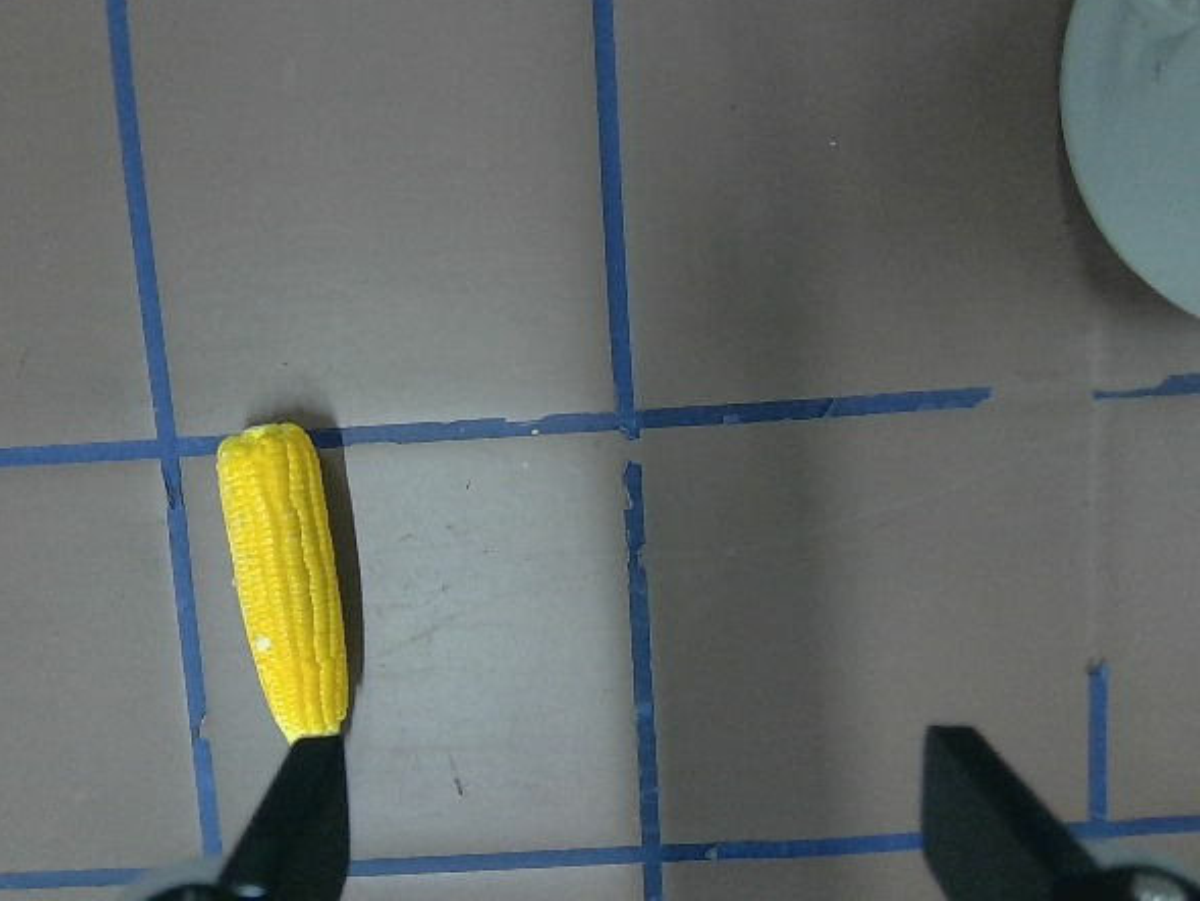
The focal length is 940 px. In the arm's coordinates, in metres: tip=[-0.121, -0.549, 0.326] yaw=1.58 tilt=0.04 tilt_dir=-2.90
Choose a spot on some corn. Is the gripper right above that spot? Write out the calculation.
Corn: pixel (269, 471)
Where the gripper would land: (588, 478)
Offset right in the image ≈ -0.156 m
Offset up in the image ≈ 0.010 m
Image right, in the arm's axes = (cos(yaw), sin(yaw)) = (cos(1.58), sin(1.58)) = (-0.009, 1.000)
Image up, in the arm's axes = (-sin(yaw), cos(yaw)) = (-1.000, -0.009)
Move = offset right × image right + offset up × image up = -0.156 × (-0.009, 1.000) + 0.010 × (-1.000, -0.009) = (-0.009, -0.156) m
New position = tip + move = (-0.121, -0.549) + (-0.009, -0.156) = (-0.130, -0.705) m
Distance to move = √((-0.009)² + (-0.156)²) = 0.156 m
Lined up (within 0.02 m)? 0.156 ≥ 0.02, so no
